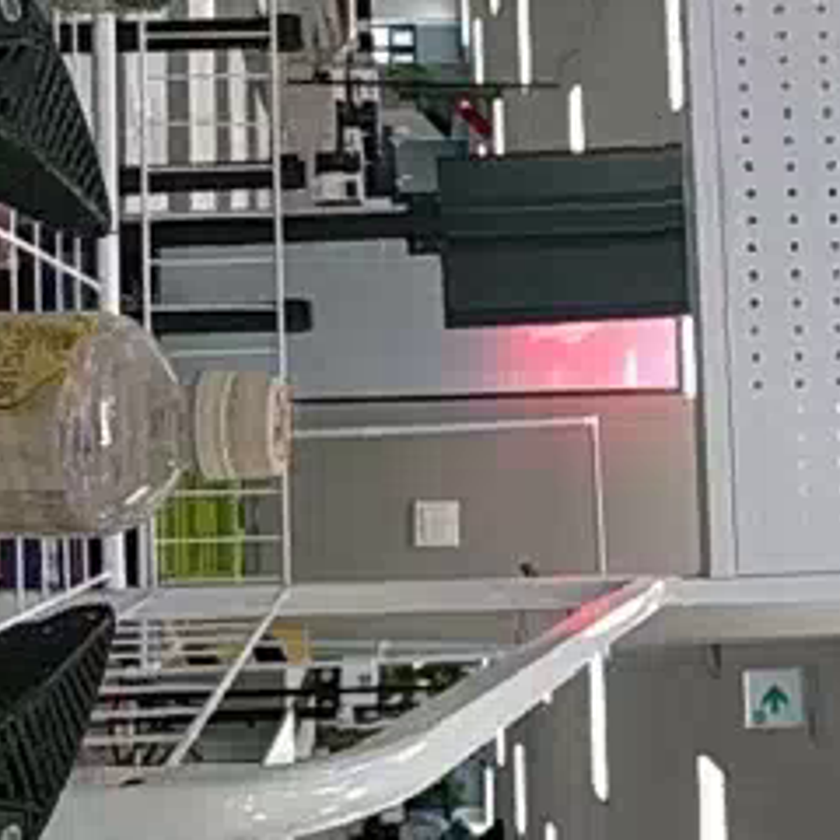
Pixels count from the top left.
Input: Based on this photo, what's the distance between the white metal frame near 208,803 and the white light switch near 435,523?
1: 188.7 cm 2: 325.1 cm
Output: 1
